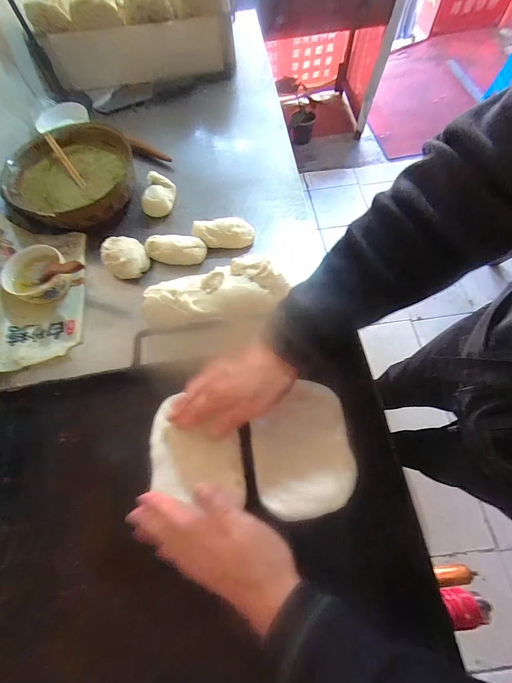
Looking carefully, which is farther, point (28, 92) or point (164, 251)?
point (28, 92)

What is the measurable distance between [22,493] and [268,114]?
0.989 metres

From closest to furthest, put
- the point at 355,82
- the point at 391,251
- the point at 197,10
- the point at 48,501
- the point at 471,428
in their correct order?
1. the point at 391,251
2. the point at 471,428
3. the point at 48,501
4. the point at 197,10
5. the point at 355,82

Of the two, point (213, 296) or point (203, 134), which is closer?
point (213, 296)

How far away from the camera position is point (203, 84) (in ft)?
2.583

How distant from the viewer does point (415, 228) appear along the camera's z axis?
260 mm

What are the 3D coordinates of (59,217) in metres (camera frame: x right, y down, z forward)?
(-0.407, -0.257, 0.613)

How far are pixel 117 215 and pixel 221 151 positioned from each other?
432mm

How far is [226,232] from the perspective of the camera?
0.560 metres

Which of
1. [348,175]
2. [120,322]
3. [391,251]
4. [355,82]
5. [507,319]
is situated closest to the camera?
[391,251]

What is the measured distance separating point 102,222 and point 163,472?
0.564 m

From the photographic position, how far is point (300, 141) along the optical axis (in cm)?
194.4

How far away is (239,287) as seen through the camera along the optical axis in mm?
505

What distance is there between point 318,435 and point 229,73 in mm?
978

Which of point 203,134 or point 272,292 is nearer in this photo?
point 272,292

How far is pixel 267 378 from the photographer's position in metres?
0.288

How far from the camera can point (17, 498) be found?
1.283 feet

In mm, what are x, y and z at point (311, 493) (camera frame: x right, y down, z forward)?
(64, 175, 340)

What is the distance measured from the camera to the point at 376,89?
1.882 meters

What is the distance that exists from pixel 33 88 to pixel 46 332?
1.987 ft

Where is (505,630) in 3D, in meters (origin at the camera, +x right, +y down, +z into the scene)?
(0.865, 1.000, 1.023)

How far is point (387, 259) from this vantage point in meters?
0.274

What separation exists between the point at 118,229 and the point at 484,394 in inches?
29.51
